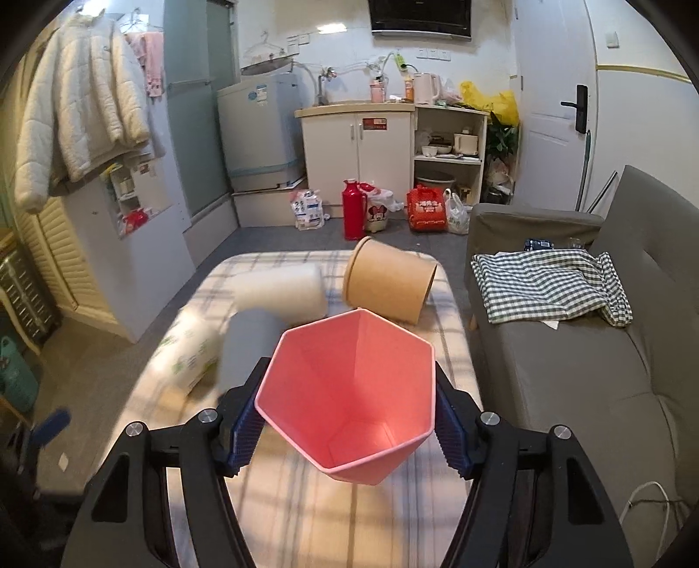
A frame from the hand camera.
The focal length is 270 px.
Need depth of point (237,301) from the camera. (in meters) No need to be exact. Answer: 0.3 m
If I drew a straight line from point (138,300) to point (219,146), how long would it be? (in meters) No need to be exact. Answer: 1.2 m
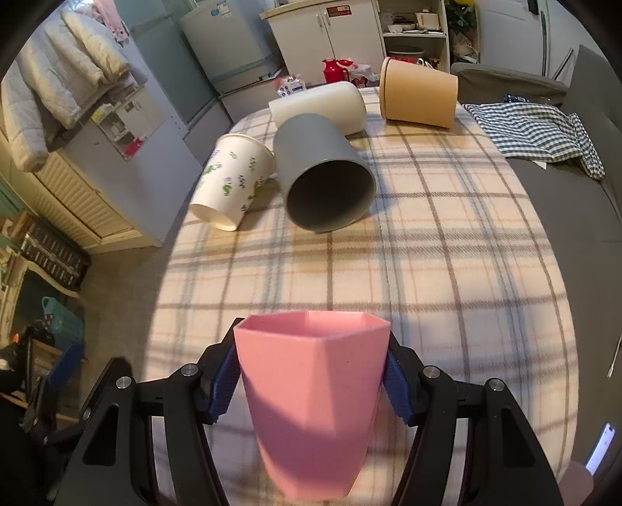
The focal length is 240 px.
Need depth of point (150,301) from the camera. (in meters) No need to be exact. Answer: 0.9 m
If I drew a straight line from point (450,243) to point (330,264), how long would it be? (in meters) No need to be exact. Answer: 0.1 m
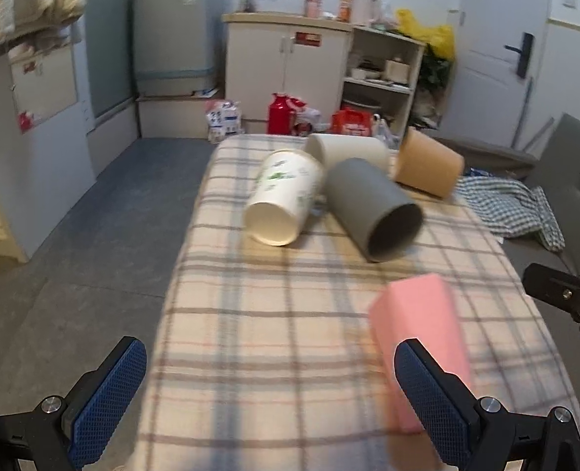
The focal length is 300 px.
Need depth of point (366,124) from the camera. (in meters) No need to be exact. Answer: 1.7 m
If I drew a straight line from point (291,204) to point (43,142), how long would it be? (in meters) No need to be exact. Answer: 1.2 m
